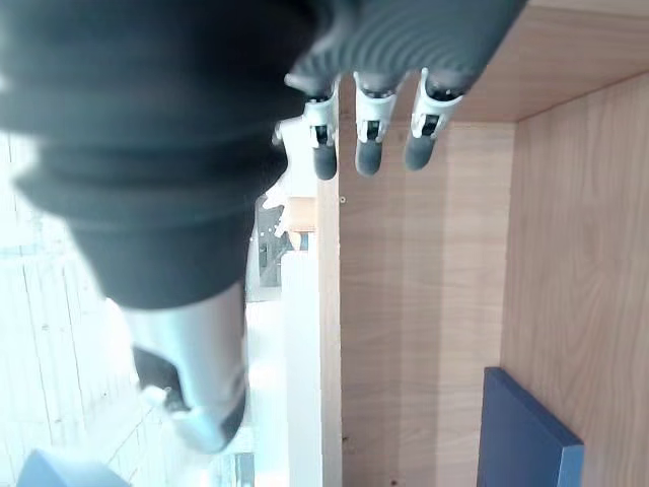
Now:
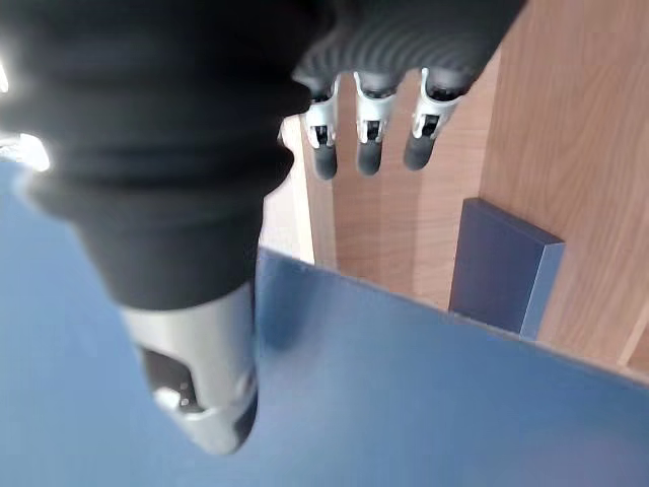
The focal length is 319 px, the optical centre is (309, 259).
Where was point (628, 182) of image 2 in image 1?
[632, 401]
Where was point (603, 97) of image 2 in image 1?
[600, 315]
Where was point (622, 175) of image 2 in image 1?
[626, 392]
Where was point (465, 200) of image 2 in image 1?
[486, 371]
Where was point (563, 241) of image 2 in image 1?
[582, 444]
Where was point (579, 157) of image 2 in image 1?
[586, 363]
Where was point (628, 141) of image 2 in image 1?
[627, 362]
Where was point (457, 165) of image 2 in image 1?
[475, 337]
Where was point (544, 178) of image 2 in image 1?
[557, 371]
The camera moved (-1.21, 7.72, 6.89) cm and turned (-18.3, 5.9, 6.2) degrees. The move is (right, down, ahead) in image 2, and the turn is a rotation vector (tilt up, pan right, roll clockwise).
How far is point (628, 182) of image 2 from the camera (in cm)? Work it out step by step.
Same point in image 1: (632, 401)
Lens distortion: small
Without the rotation = (632, 401) rotated by (18.3, -5.9, -6.2) degrees = (561, 256)
Parallax in y = 256 - 182 = 74 px
Pixels from centre = 256 - 259 = -3 px
Depth = (focal length * move down - pixels from centre * move ahead) / parallax = (319 * 7.72 - (-3) * 6.89) / 74 = (2462.68 - (-20.67)) / 74 = 2483.35 / 74 = 33.6 cm
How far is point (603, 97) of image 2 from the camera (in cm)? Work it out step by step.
Same point in image 1: (600, 315)
Lens distortion: small
Without the rotation = (600, 315) rotated by (18.3, -5.9, -6.2) degrees = (546, 184)
Parallax in y = 184 - 97 = 87 px
Pixels from centre = 184 - 259 = -75 px
Depth = (focal length * move down - pixels from centre * move ahead) / parallax = (319 * 7.72 - (-75) * 6.89) / 87 = (2462.68 - (-516.75)) / 87 = 2979.43 / 87 = 34.2 cm
